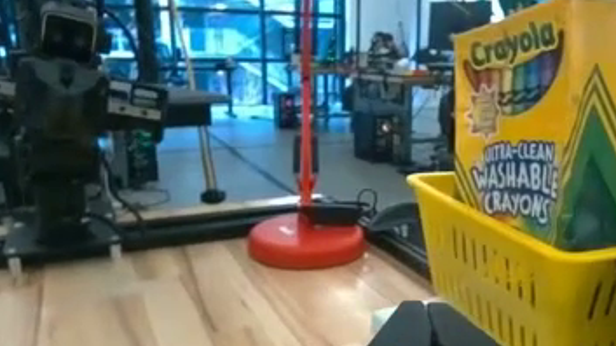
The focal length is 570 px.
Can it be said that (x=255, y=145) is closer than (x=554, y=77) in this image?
No

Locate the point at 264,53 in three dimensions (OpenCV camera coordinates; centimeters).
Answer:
(-37.8, -110.4, 551.6)

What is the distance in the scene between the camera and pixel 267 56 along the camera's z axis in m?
5.521

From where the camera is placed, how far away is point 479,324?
0.224 metres

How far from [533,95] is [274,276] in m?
0.497

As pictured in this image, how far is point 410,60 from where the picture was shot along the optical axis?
511.9 centimetres

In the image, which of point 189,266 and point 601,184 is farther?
point 189,266

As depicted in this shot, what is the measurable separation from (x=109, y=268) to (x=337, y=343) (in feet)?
1.054

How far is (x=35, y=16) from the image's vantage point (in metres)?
0.594

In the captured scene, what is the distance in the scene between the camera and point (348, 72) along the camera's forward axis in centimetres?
520.5

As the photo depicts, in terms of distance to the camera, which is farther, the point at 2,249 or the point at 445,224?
the point at 2,249

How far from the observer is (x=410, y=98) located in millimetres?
5130

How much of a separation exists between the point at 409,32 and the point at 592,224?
212.83 inches

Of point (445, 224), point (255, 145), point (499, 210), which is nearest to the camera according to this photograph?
point (499, 210)

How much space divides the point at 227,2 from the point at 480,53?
5.460 meters

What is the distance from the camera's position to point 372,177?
4485 millimetres

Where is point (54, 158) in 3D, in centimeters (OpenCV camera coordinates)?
(-28.1, -1.4, 68.2)

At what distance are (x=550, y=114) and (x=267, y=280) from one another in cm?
50.1

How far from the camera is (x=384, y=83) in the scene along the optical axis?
510.2 centimetres

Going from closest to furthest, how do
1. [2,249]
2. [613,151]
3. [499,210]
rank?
1. [613,151]
2. [499,210]
3. [2,249]

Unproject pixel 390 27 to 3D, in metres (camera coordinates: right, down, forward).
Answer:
(0.784, -1.346, 5.353)

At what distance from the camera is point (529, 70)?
18.6 cm

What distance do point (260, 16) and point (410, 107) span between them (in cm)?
162.0
